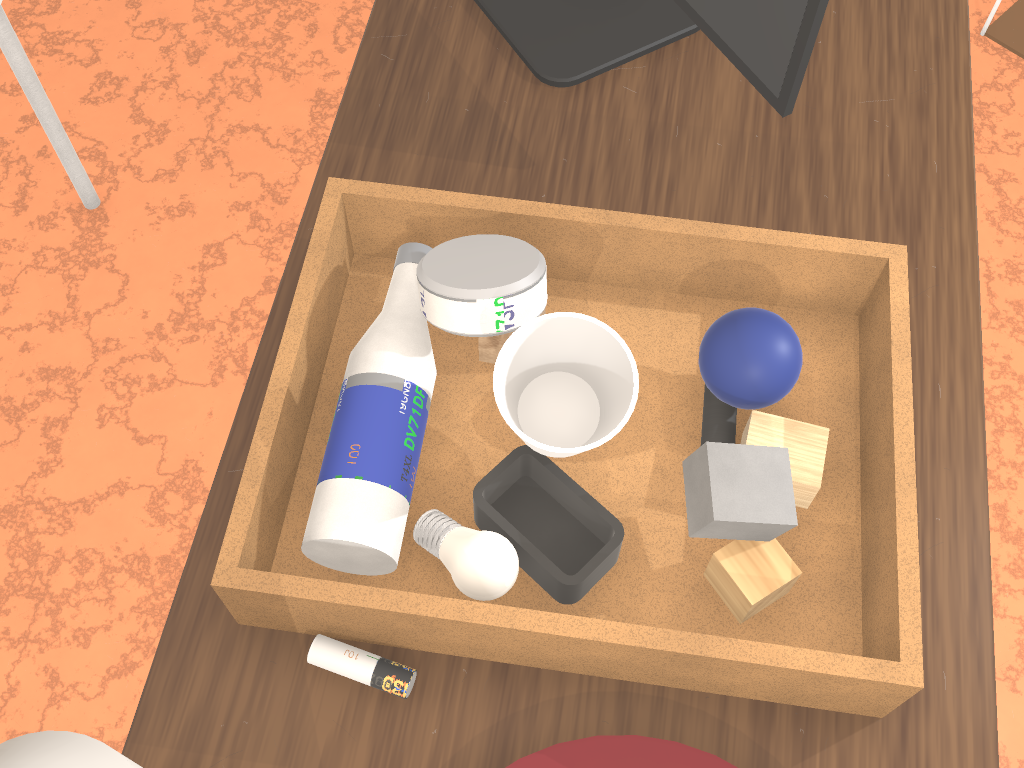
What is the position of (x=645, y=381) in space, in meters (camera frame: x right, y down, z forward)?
(0.094, -0.002, 0.772)

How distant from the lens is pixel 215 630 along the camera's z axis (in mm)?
686

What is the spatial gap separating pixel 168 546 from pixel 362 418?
1.01 metres

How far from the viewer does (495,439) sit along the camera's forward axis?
0.75 m

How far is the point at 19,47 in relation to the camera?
62.05 inches

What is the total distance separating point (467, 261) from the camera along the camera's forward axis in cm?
71.6

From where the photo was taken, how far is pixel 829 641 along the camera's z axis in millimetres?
682

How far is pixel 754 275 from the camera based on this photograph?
0.78 meters

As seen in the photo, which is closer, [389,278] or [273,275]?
[389,278]

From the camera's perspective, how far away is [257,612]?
65.9cm

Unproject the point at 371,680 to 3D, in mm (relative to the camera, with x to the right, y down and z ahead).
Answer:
(-84, 178, 657)

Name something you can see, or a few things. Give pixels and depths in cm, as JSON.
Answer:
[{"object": "block", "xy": [739, 492], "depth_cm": 64.0}, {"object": "bottle", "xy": [376, 435], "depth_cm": 68.3}]

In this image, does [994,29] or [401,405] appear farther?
[994,29]

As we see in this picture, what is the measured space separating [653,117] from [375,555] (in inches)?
17.45

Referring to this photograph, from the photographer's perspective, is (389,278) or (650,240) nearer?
(650,240)

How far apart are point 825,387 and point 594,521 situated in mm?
202

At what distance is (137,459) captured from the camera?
165.5 cm

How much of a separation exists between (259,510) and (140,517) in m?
1.04
